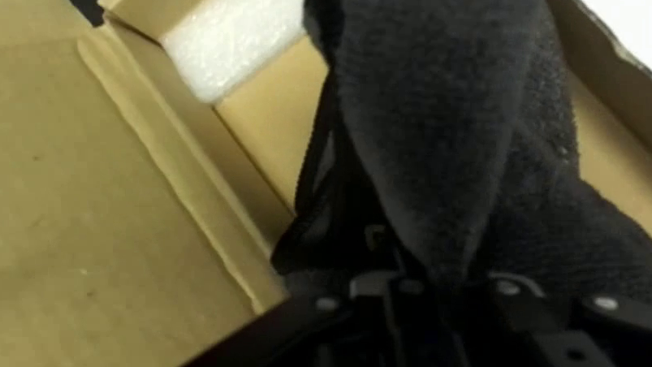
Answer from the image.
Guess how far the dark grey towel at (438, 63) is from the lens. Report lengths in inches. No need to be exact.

7 in.

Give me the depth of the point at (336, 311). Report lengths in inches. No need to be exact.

5 in.

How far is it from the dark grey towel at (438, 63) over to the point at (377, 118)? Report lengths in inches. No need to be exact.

1 in.

